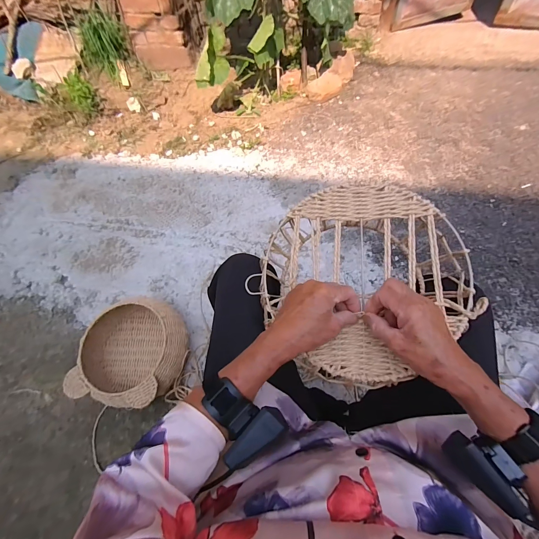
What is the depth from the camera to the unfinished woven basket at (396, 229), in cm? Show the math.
Edges: (260, 299), (488, 299)
Actual size across the view ≈ 32.2 cm
Size in the image = 488 - 260 = 228 px
Focal length ≈ 280 px
Distance = focal length * actual size / size in the image = 280 * 32.2 / 228 = 39.5 cm
